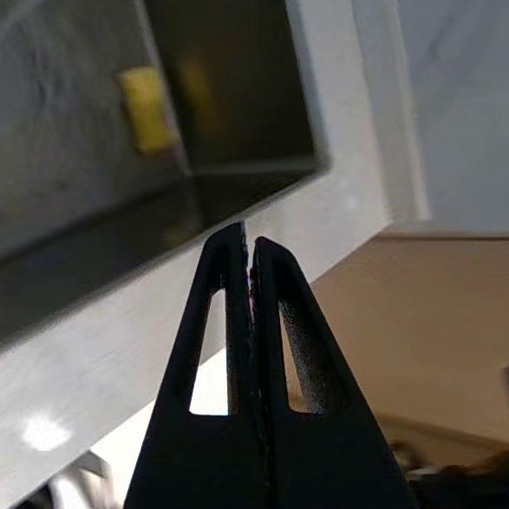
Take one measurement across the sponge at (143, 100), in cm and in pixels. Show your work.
Real span ≈ 11.0 cm
Opposite edges: (135, 68), (158, 153)
Apparent span = √((158 − 135)² + (153 − 68)²) = 88 px
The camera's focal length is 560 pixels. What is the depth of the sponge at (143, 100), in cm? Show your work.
Depth = focal length × real span / apparent span = 560 × 11.0 / 88 = 70.0 cm
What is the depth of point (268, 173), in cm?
67.0
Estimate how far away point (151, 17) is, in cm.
69.6
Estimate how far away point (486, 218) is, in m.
0.643
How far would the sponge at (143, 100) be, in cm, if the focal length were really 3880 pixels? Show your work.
Depth = focal length × real span / apparent span = 3880 × 11.0 / 88 = 485.0 cm
